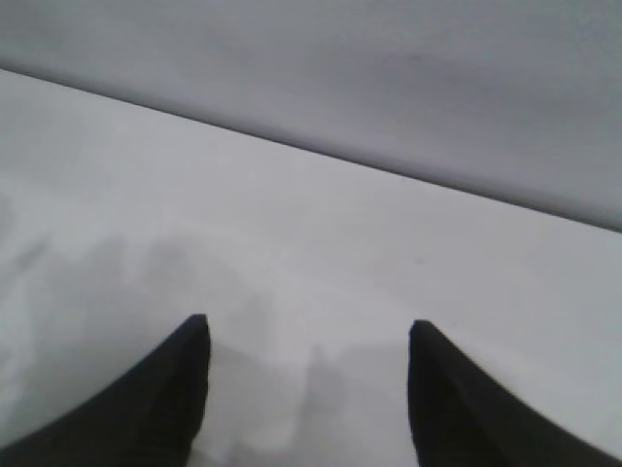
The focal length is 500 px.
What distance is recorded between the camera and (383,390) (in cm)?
21.5

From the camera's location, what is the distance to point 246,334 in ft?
0.785

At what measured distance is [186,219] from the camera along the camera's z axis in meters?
0.282

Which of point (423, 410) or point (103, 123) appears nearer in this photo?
point (423, 410)

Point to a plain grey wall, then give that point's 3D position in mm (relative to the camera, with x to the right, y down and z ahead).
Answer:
[369, 79], at (32, -82, 287)

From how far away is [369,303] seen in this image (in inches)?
9.27

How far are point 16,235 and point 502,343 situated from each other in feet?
0.900

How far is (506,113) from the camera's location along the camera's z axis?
268mm

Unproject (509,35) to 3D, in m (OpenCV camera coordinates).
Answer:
(0.088, -0.084, 0.226)

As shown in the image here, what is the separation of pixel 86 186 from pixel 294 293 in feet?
0.512

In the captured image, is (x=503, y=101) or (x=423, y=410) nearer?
(x=423, y=410)

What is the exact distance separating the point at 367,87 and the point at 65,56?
262 mm

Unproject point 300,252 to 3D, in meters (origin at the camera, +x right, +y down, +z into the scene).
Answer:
(-0.007, 0.015, 0.256)

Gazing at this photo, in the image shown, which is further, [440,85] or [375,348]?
[440,85]

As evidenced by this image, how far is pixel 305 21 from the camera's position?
27.0cm

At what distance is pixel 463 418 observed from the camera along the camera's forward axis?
0.086m

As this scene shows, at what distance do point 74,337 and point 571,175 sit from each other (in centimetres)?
28.4

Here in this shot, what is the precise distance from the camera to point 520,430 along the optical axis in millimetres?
77
